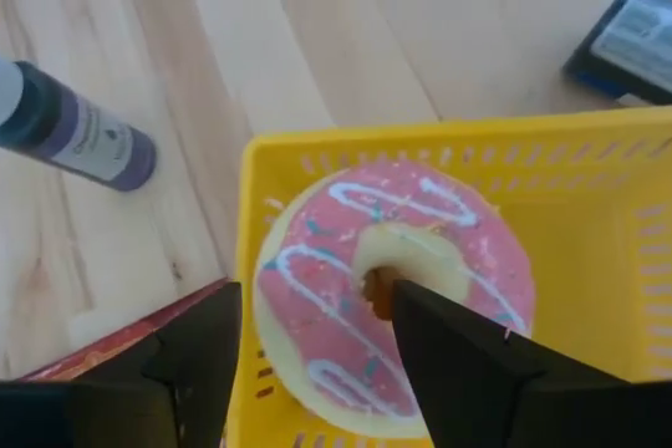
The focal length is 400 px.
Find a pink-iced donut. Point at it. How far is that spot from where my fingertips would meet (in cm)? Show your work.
Where the fingertips would meet: at (322, 298), depth ≈ 11.0 cm
Pink-iced donut: at (391, 215), depth ≈ 11.6 cm
Ahead = object depth − fingertip depth = 11.6 − 11.0 = 0.6 cm
Right of the fingertips ≈ 2.0 cm
Down from the fingertips ≈ -2.3 cm
Total distance = √(ahead² + right² + down²) = √(0.6² + 2.0² + (-2.3)²) = 3.1 cm
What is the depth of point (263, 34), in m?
0.217
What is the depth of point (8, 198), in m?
0.249
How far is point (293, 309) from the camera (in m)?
0.113
